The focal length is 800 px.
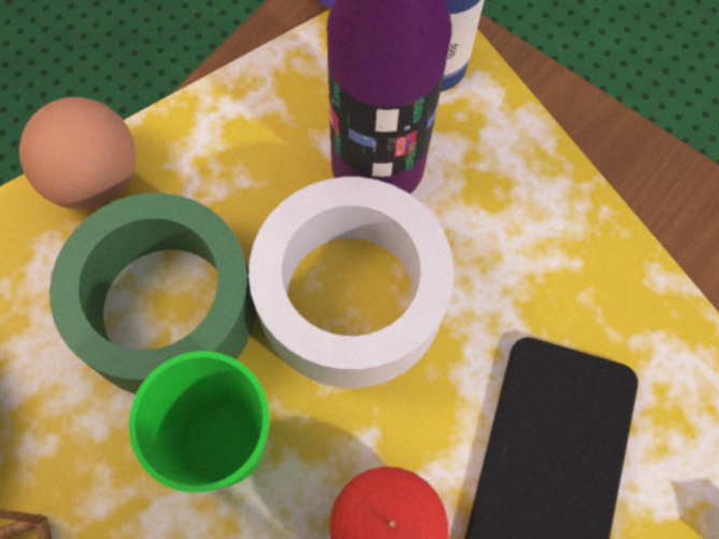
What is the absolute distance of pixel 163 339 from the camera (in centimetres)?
47.2

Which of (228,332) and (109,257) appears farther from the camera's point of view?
(109,257)

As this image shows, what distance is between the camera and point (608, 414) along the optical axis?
453 millimetres

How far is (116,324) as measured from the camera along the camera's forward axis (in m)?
0.474

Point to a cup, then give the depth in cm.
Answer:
[199,422], 45.1 cm

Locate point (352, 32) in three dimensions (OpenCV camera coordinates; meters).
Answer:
(-0.003, -0.107, 0.363)

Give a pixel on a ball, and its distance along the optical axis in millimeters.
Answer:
[77,153], 444 millimeters

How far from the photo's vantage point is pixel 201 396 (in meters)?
0.432

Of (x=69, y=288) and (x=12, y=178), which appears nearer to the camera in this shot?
(x=69, y=288)

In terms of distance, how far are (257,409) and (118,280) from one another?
138 mm

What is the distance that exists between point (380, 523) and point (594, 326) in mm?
182

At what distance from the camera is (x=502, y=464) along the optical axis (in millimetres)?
443

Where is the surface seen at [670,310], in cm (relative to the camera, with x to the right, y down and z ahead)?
(18.4, 2.4, 48.4)

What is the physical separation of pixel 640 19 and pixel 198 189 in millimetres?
1254

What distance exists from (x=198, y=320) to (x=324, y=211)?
102mm

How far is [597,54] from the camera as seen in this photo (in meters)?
1.486

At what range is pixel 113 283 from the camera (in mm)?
483

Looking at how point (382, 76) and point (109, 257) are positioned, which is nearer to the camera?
point (382, 76)

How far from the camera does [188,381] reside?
409 millimetres
